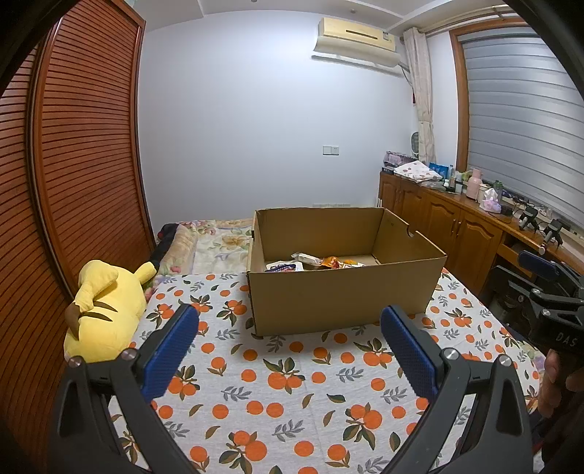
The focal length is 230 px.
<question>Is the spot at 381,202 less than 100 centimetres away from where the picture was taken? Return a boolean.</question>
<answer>false</answer>
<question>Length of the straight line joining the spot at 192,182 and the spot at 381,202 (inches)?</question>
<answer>around 77.7 inches</answer>
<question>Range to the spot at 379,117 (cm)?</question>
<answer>around 194.1 centimetres</answer>
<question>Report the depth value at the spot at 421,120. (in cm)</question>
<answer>around 164.9 centimetres</answer>
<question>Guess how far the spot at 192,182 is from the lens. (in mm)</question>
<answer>around 1946 millimetres</answer>
